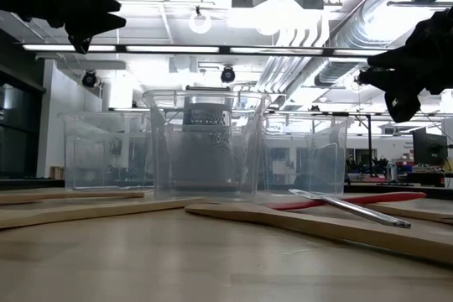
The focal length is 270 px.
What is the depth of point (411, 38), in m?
0.427
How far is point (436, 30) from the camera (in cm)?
38.7
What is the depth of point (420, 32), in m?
0.409
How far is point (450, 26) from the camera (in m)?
0.375
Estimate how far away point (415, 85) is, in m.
0.403
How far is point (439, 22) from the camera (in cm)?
38.4
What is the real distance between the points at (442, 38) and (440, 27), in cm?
5.9
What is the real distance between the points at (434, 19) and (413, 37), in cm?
3.5
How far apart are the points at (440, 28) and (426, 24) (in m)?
0.018
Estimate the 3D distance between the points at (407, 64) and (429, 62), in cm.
2.2
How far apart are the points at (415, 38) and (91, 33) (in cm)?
49.6
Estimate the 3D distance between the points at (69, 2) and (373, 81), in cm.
43.1
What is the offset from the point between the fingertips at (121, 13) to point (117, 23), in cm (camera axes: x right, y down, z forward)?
-0.9, 1.0, 1.3
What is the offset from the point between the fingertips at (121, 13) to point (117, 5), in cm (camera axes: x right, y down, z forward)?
0.1, -0.1, -1.9
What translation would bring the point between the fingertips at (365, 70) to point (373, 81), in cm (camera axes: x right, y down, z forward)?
1.5, 1.6, 0.5
